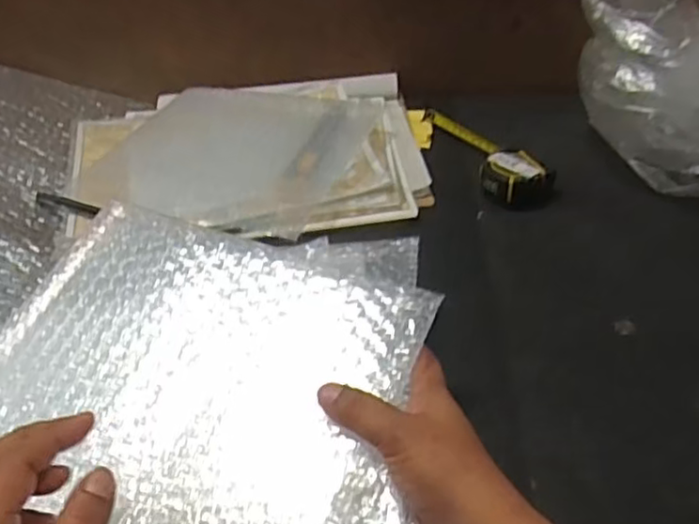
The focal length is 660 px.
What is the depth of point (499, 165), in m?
0.648
